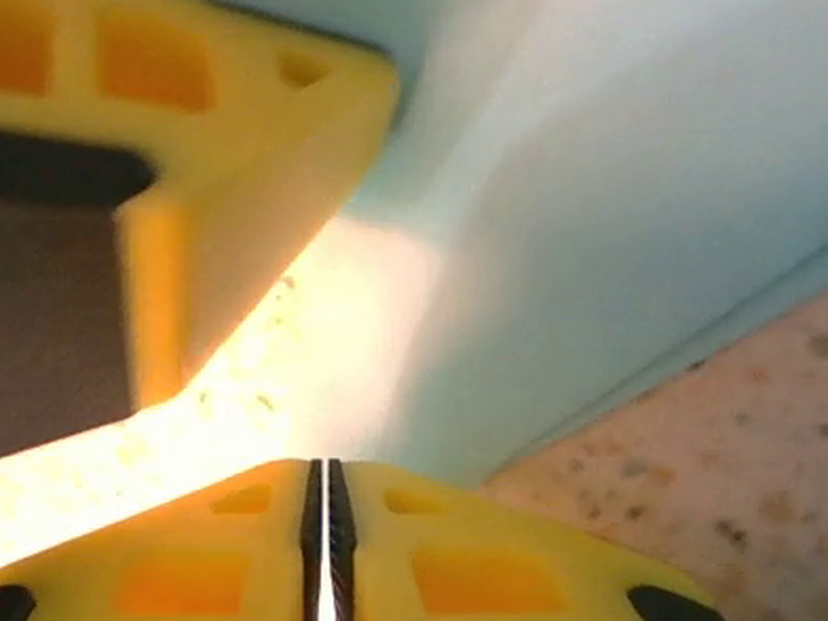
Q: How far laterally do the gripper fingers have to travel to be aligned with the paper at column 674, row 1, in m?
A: 0.029 m right.
